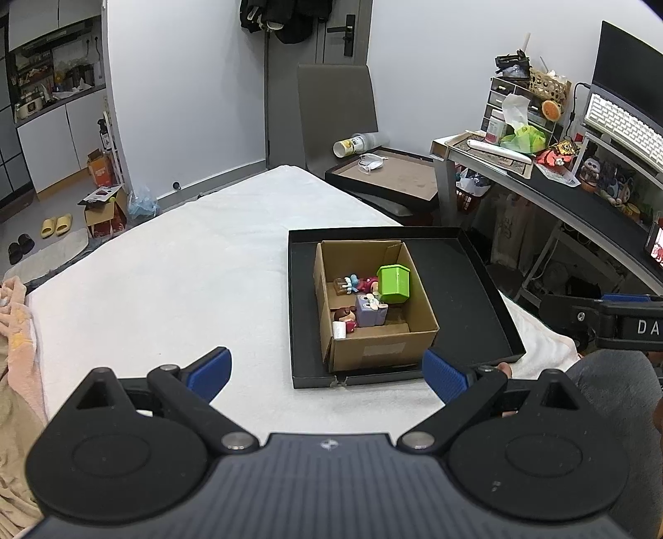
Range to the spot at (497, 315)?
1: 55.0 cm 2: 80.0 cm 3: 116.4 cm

1

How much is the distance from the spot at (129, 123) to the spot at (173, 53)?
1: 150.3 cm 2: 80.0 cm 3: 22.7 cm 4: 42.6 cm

4

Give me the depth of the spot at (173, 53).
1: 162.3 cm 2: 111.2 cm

2

